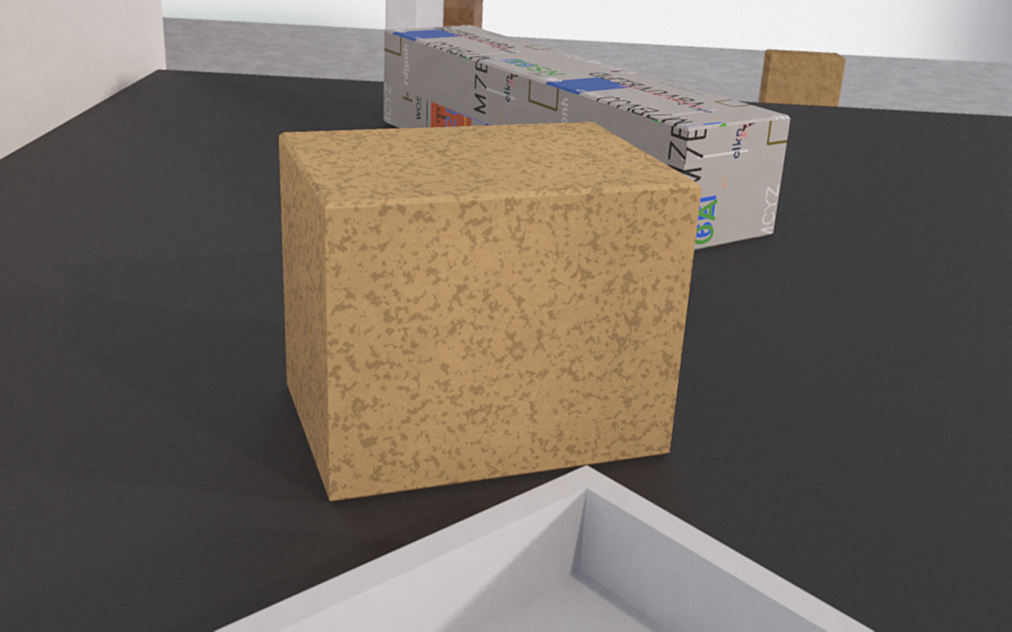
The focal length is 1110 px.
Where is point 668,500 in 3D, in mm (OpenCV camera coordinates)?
(30, 34, 202)

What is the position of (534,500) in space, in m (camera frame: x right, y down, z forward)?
(0.004, 0.028, 0.167)

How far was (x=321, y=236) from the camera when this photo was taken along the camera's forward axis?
180mm

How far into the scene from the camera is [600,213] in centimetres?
19.1

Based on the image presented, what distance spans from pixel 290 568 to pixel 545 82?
224mm

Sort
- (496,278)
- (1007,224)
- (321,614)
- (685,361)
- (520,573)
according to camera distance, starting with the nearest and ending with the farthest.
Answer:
(321,614)
(520,573)
(496,278)
(685,361)
(1007,224)

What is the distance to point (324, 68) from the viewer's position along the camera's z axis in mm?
3902

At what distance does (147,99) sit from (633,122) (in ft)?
0.807

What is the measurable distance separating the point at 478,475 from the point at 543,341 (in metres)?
0.028

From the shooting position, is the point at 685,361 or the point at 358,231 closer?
the point at 358,231

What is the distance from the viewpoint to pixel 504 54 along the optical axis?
0.405m

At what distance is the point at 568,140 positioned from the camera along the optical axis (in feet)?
0.721

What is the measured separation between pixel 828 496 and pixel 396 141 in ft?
0.345

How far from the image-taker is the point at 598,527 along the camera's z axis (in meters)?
0.171

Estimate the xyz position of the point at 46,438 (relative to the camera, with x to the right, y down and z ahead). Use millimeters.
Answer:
(-88, 24, 212)

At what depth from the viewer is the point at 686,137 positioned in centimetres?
31.2

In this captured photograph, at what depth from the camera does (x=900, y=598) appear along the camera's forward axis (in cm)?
17.9

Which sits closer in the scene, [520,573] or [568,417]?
[520,573]

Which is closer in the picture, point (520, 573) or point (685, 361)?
point (520, 573)

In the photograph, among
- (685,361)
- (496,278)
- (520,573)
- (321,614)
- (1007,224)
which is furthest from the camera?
(1007,224)

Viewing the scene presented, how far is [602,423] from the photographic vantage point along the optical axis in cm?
20.9

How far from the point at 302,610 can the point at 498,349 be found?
0.221 ft

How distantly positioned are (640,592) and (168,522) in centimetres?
8.1
